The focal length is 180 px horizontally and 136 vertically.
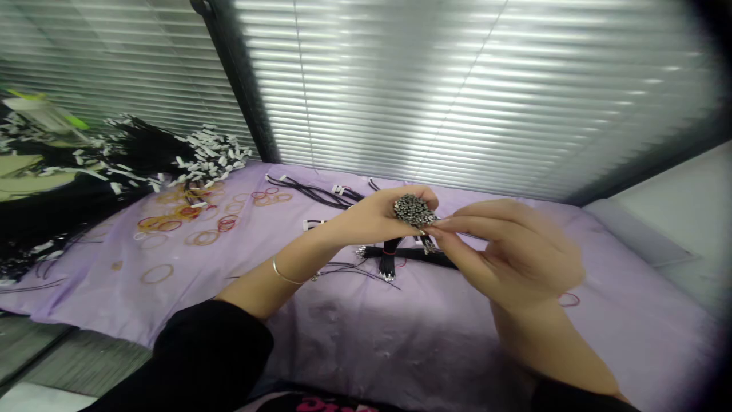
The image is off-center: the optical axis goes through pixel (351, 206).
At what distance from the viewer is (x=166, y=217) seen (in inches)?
16.67

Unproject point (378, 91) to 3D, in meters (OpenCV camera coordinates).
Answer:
(0.067, -0.373, 0.442)

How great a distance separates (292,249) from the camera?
0.191 meters

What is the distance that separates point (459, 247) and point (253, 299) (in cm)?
22.6

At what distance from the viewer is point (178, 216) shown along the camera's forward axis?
0.426m

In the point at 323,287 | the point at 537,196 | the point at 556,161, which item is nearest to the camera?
the point at 323,287

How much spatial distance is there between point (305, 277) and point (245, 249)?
229mm

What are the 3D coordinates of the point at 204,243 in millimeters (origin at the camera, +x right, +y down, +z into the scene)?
(-304, 105, 371)

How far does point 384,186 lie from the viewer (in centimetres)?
58.1

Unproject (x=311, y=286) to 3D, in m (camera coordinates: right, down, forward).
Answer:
(-0.070, 0.187, 0.312)

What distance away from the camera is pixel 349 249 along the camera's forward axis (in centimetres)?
37.8

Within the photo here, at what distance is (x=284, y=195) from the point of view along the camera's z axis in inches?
20.23

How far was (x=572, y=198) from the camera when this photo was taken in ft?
1.975

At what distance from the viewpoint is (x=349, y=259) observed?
35.8 cm

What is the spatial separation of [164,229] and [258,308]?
0.372 metres

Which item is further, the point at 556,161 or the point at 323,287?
the point at 556,161

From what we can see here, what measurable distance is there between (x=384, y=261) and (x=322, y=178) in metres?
0.380

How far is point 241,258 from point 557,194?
950 mm

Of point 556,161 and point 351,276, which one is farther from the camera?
point 556,161

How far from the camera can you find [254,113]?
1.674ft

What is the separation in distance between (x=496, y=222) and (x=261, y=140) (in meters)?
0.668

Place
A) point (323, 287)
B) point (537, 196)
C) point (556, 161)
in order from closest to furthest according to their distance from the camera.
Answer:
point (323, 287), point (556, 161), point (537, 196)
